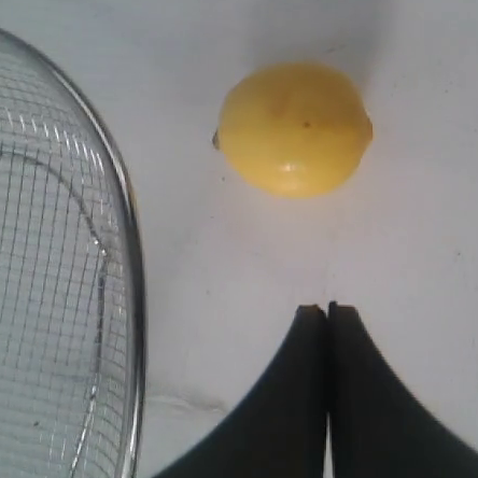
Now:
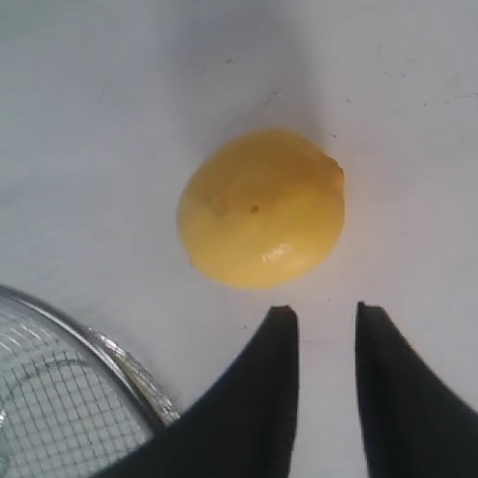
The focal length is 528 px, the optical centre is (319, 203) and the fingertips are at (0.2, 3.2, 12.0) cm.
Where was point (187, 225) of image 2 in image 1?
[235, 109]
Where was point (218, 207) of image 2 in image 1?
[274, 108]
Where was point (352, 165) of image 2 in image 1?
[378, 136]
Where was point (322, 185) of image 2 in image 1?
[359, 138]
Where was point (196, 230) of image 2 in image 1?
[242, 117]
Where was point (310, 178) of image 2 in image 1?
[355, 127]
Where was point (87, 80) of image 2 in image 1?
out of view
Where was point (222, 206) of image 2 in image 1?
[279, 109]
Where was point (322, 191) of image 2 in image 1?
[356, 142]
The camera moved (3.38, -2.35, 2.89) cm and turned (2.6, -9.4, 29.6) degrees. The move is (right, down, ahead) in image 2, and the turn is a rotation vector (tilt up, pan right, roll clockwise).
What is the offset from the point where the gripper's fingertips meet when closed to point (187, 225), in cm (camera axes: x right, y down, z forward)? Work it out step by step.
Match in image 1: (235, 109)
Lens distortion: small
Without the rotation = (235, 109) rotated by (-2.6, 9.4, -29.6) degrees = (290, 165)
Disparity in x = 290 - 187 = 103 px
Pixels from centre = 290 - 319 = -29 px
Depth = (focal length * move right - pixels from centre * move ahead) / disparity = (528 * 3.38 - (-29) * 2.89) / 103 = (1784.64 - (-83.81)) / 103 = 1868.45 / 103 = 18.1 cm
Right of the camera = (x - centre x) * depth / focal length = (187 - 319) * 18.1 / 528 = -4.5 cm
Down from the camera = (y - centre y) * depth / focal length = (225 - 203) * 18.1 / 528 = 0.8 cm
From the fingertips = (right, down, depth) - fingertips = (-4.5, 0.8, 18.1) - (0.2, 3.2, 12.0) = (-4.7, -2.4, 6.1) cm
Would closing now pinch that exact spot? no
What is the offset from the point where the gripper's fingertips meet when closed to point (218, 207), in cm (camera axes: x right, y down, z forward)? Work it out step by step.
Match in image 1: (274, 108)
Lens distortion: small
Without the rotation = (274, 108) rotated by (-2.6, 9.4, -29.6) degrees = (323, 144)
Disparity in x = 323 - 218 = 105 px
Pixels from centre = 323 - 319 = 4 px
Depth = (focal length * move right - pixels from centre * move ahead) / disparity = (528 * 3.38 - 4 * 2.89) / 105 = (1784.64 - 11.56) / 105 = 1773.08 / 105 = 16.9 cm
Right of the camera = (x - centre x) * depth / focal length = (218 - 319) * 16.9 / 528 = -3.2 cm
Down from the camera = (y - centre y) * depth / focal length = (207 - 203) * 16.9 / 528 = 0.1 cm
From the fingertips = (right, down, depth) - fingertips = (-3.2, 0.1, 16.9) - (0.2, 3.2, 12.0) = (-3.4, -3.1, 4.9) cm
Would closing now pinch that exact spot? no
